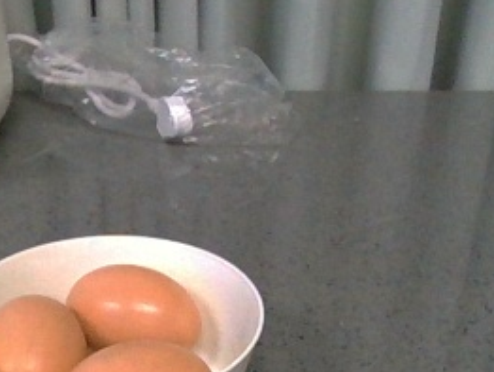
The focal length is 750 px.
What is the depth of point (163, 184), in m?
0.512
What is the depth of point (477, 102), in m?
0.662
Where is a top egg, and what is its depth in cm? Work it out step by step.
Pixel: (121, 304)
Edge pixels: (68, 305), (197, 305)
Apparent span = 197 - 68 = 129 px
Real span: about 5.2 cm
Distance from the camera = focal length * real span / apparent span = 750 * 5.2 / 129 = 30.2 cm
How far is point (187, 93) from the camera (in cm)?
56.6
